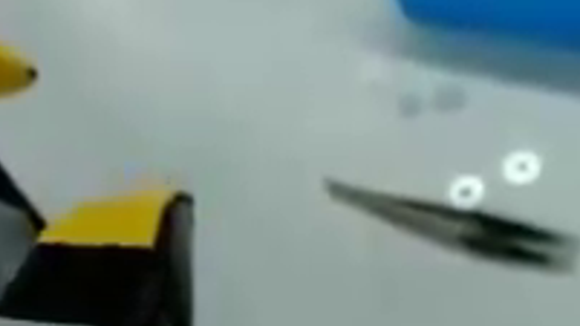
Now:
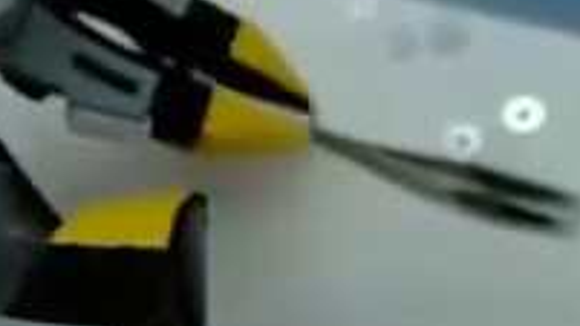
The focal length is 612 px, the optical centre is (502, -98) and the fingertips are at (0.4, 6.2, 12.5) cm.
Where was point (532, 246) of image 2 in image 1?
[532, 282]
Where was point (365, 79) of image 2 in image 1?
[374, 135]
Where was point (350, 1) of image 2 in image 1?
[359, 65]
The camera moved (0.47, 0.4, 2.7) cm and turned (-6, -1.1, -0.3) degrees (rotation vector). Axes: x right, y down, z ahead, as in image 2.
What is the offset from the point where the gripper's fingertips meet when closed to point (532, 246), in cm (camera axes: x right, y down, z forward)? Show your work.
Same point in image 1: (532, 282)
Lens distortion: too large to triangulate
Depth ≈ 19.8 cm
Right of the camera ≈ 1.1 cm
Down from the camera ≈ 12.5 cm
Offset = (right, down, depth) − fingertips = (1.1, 12.5, 19.8) − (0.4, 6.2, 12.5) = (0.7, 6.3, 7.3) cm
Between the fingers? no
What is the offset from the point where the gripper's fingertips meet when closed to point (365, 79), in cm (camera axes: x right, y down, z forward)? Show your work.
Same point in image 1: (374, 135)
Lens distortion: too large to triangulate
Depth ≈ 27.0 cm
Right of the camera ≈ -6.3 cm
Down from the camera ≈ 8.2 cm
Offset = (right, down, depth) − fingertips = (-6.3, 8.2, 27.0) − (0.4, 6.2, 12.5) = (-6.7, 2.0, 14.5) cm
Between the fingers? no
